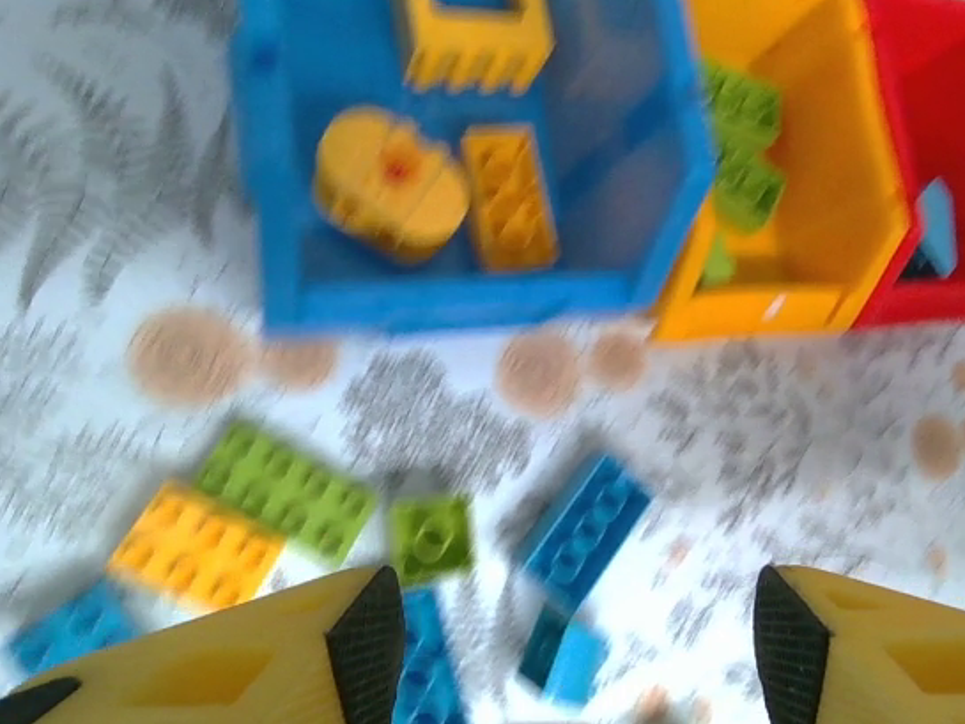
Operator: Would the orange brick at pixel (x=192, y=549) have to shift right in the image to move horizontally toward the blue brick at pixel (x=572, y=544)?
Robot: Yes.
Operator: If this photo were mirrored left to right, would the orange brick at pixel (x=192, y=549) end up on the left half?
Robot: No.
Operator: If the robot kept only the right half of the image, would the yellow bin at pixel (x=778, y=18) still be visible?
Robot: Yes.
